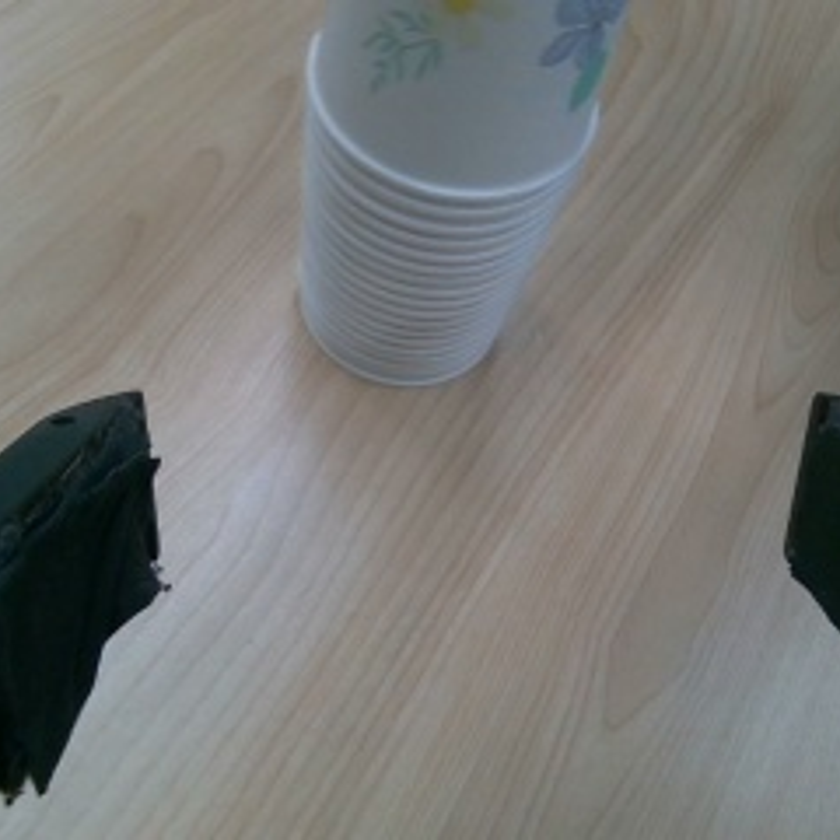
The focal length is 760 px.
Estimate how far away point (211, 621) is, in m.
0.22
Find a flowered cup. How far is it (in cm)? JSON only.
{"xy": [460, 78], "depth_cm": 15.0}
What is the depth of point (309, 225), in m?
0.22
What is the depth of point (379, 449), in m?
0.25
